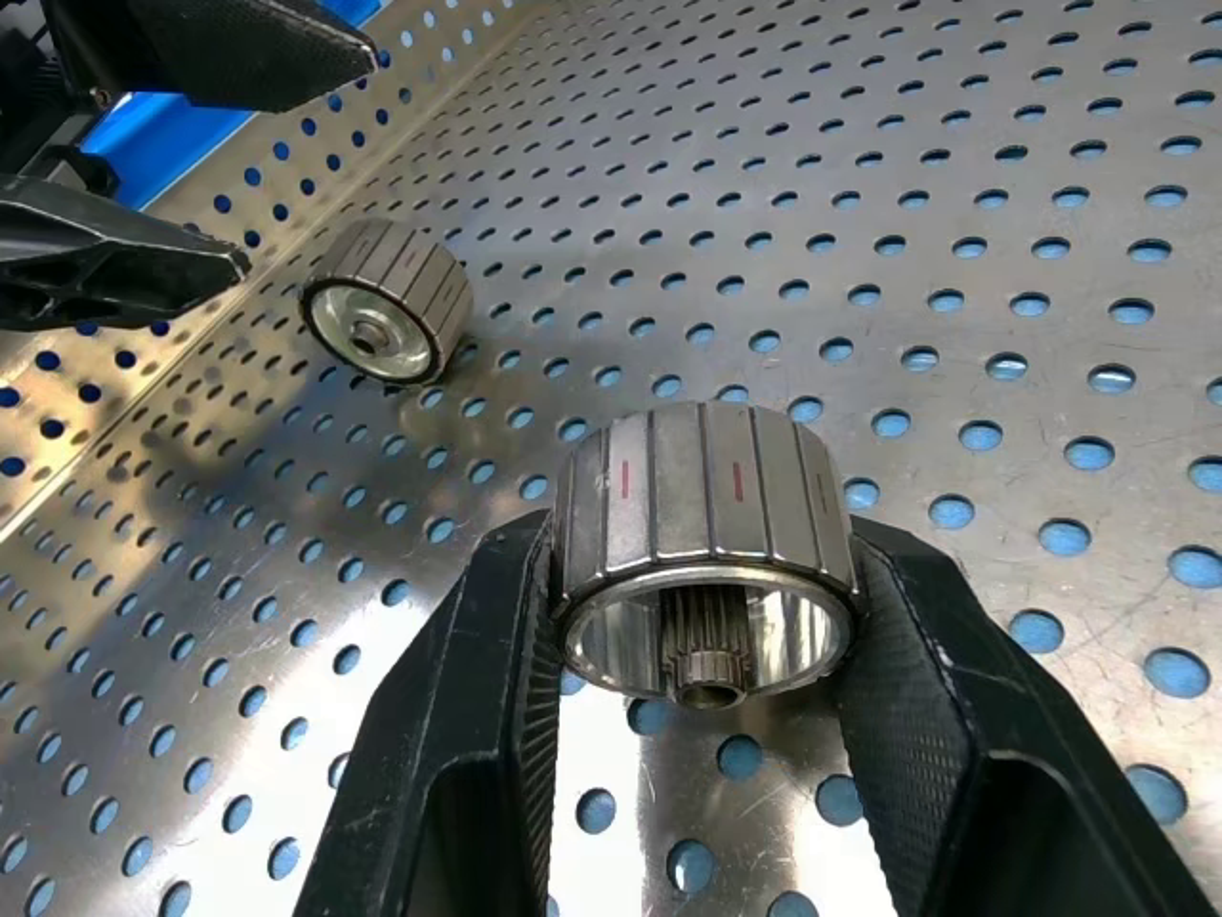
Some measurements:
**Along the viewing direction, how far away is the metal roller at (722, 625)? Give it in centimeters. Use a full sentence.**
The camera is separated from the metal roller at (722, 625) by 9.4 cm.

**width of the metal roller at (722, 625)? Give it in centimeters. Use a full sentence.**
To grasp the metal roller at (722, 625), the gripper must open about 3.2 cm.

